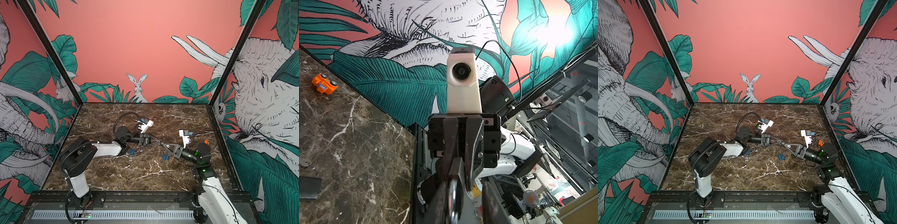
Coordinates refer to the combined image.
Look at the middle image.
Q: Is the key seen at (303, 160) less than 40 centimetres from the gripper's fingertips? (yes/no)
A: Yes.
